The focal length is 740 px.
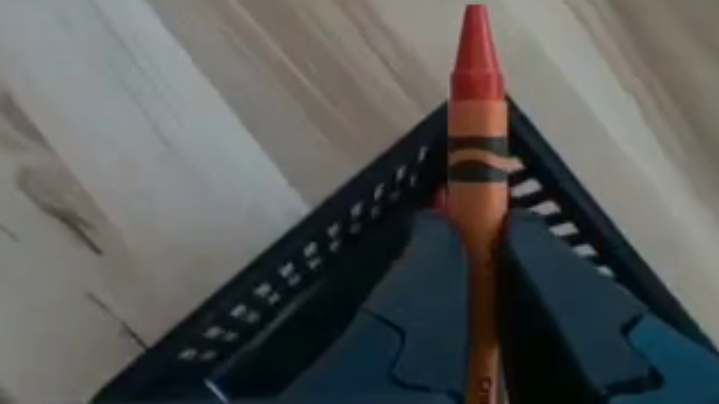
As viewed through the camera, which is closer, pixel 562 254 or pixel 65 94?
pixel 562 254

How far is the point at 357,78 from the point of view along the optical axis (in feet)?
0.723

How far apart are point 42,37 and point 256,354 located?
0.347 feet

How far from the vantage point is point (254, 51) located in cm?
21.7

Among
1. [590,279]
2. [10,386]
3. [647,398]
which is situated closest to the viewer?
[647,398]

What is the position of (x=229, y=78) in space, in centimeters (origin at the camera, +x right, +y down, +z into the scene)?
(-3.7, -3.6, 21.5)

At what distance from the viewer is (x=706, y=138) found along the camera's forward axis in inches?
9.23

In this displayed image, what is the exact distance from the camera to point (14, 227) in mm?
206

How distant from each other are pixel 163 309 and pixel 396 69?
0.310ft

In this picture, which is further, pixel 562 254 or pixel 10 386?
pixel 10 386

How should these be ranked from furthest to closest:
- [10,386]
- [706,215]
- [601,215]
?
[706,215], [10,386], [601,215]

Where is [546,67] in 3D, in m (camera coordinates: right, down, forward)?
(0.060, -0.043, 0.229)

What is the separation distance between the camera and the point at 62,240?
207 millimetres

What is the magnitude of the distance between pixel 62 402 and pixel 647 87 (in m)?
0.194

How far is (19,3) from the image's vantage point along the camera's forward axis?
209 mm

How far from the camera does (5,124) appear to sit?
0.207 meters

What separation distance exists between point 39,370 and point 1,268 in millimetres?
29

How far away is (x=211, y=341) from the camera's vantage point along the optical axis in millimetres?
174

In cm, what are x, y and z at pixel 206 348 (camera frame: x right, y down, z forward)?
(-3.4, 3.2, 17.3)

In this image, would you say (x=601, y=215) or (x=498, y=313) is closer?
(x=498, y=313)

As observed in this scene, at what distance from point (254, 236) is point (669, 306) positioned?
11.2 cm

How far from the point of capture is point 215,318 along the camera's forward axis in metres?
0.164

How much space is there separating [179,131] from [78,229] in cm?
3.7
